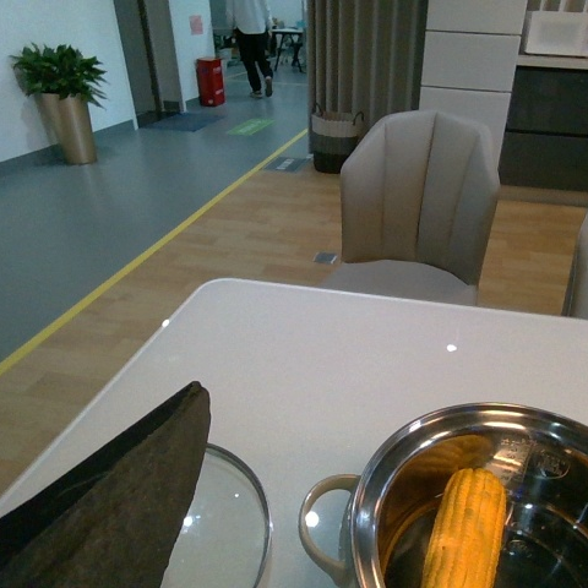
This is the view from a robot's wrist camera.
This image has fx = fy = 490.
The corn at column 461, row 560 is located 29 cm from the end effector's fingertips.
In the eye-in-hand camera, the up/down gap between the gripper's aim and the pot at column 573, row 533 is 28 cm down.
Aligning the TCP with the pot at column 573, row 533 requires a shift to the right.
